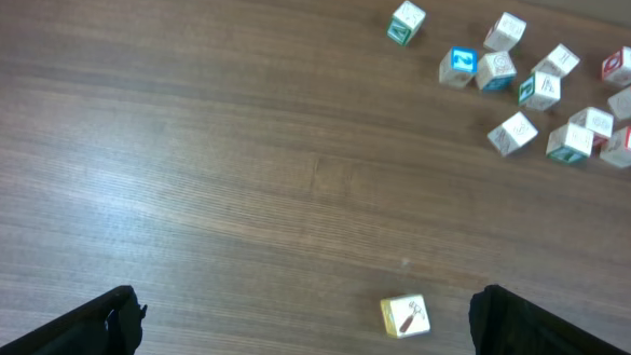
Q1. Work out how far the spot at <84, 244> is from the camera's viewpoint. (in centimeters) Answer in a sentence.
A1. Looking through the camera, the spot at <84, 244> is about 31.5 cm away.

Q2. is the spot at <122, 273> nearer to camera compared to the spot at <451, 210>
(Y/N)
A2. Y

Q3. Who's closer to the camera, the spot at <525, 159> or the spot at <25, 331>? Answer in a sentence.
A3. Between the spot at <525, 159> and the spot at <25, 331>, the one more in the foreground is the spot at <25, 331>.

Q4. how far apart the spot at <525, 159> and the spot at <23, 114>
(in centimeters) Answer in a sentence.
A4. The spot at <525, 159> and the spot at <23, 114> sit about 53.8 cm from each other.

Q5. what is distance of the spot at <23, 114> to the camera
(in centimeters) Answer in a sentence.
A5. The depth of the spot at <23, 114> is 34.7 cm.

